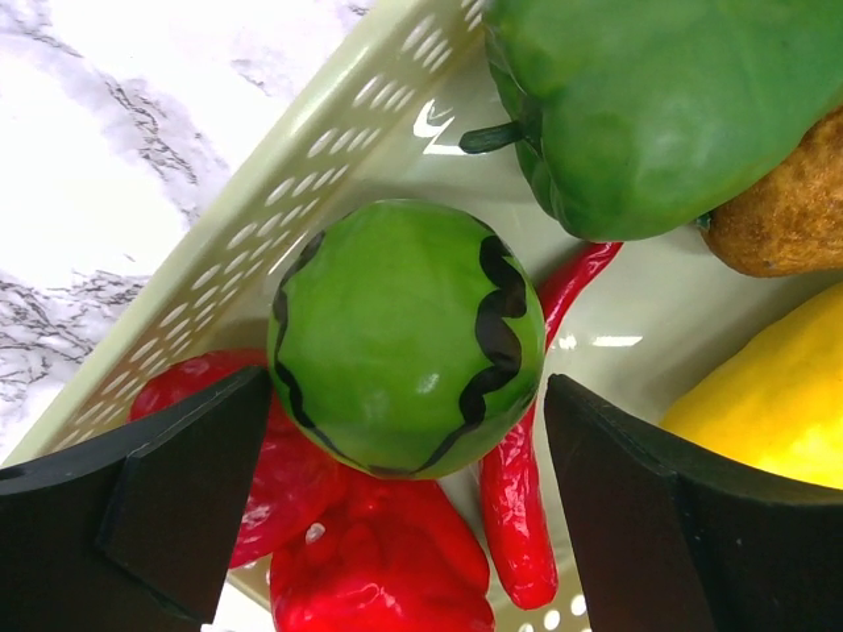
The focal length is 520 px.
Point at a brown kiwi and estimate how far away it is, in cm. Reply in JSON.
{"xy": [780, 229], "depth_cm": 13.0}
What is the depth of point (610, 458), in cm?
9.7
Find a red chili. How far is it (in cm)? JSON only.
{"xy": [510, 493], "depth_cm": 19.1}
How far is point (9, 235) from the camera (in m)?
0.20
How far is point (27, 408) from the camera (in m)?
0.24
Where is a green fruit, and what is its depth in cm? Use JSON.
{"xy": [408, 323], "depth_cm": 11.8}
